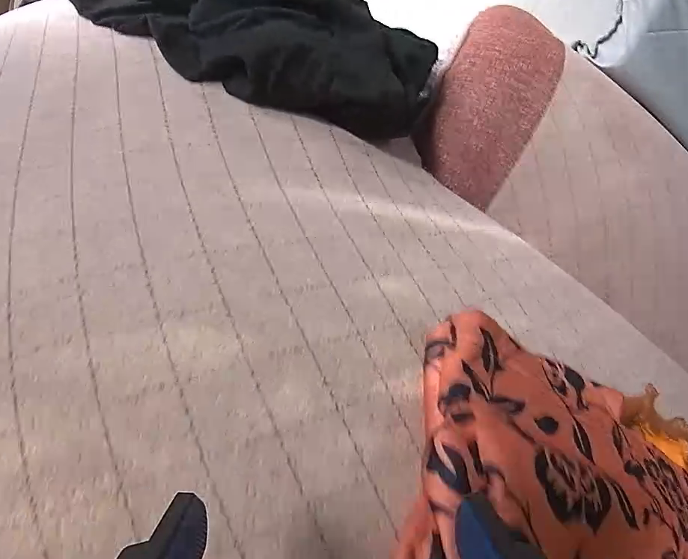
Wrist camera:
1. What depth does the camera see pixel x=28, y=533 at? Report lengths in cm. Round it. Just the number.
11
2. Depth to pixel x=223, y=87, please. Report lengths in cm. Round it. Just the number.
36
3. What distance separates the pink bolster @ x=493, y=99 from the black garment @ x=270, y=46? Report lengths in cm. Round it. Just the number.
23
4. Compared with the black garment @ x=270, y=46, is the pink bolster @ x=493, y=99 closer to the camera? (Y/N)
N
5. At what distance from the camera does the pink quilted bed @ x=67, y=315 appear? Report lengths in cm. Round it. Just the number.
17
